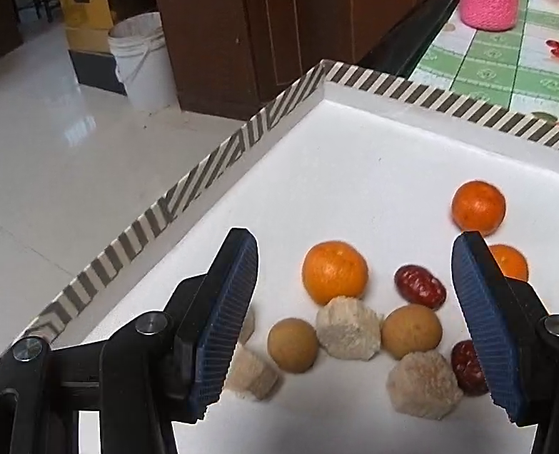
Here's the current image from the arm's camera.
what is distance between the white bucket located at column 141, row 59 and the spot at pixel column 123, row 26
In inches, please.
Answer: Roughly 9.8 in.
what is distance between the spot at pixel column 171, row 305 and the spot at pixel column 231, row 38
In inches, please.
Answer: Roughly 60.2 in.
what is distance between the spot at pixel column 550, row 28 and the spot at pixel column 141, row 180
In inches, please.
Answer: Roughly 55.4 in.
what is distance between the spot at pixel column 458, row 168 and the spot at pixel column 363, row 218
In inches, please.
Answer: Roughly 3.3 in.
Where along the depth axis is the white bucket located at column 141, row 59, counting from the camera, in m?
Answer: About 1.699 m.
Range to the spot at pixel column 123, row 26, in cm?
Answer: It's roughly 177.2 cm from the lens.
